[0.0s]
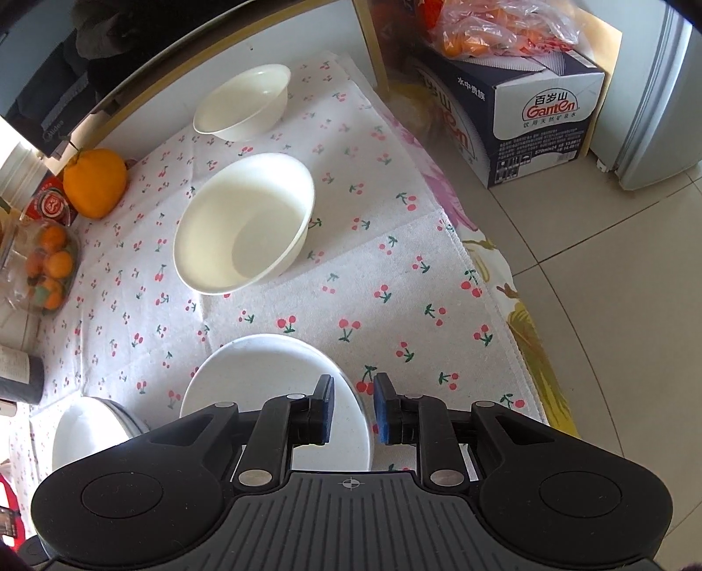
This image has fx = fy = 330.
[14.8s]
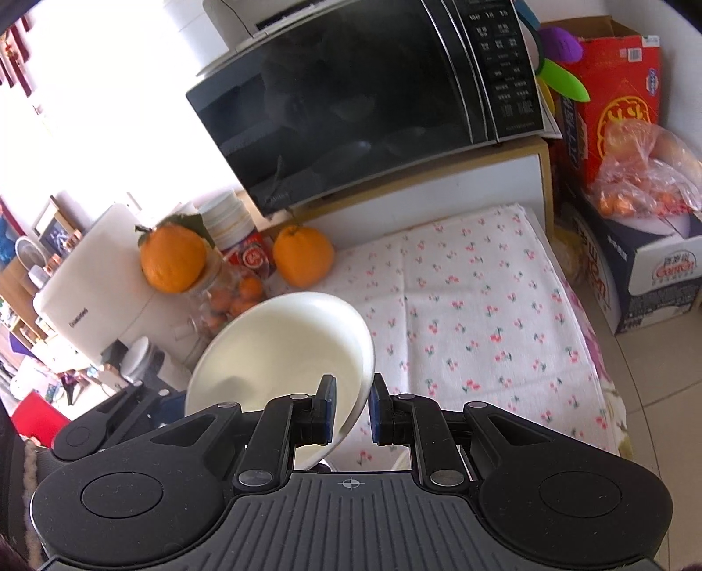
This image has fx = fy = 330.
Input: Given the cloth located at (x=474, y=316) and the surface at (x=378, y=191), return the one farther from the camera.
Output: The surface at (x=378, y=191)
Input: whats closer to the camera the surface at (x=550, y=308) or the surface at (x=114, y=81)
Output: The surface at (x=550, y=308)
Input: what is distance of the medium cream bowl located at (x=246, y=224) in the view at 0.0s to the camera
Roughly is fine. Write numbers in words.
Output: Twenty-six centimetres
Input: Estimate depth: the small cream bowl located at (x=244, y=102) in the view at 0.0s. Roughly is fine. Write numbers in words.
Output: Thirty-one centimetres
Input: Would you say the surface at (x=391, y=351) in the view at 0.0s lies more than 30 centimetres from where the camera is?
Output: No
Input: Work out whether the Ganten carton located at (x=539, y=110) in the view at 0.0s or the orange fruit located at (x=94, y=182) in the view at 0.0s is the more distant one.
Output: The Ganten carton
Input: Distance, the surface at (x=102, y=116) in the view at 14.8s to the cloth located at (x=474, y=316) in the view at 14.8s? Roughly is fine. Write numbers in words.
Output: Seventy-five centimetres
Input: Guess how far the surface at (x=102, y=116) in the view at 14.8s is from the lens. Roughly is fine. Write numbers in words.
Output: Forty-two centimetres
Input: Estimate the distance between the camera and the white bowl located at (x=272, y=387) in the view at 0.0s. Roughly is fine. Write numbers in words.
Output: Sixteen centimetres
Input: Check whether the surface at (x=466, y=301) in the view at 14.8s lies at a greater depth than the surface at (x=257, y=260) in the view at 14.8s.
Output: No
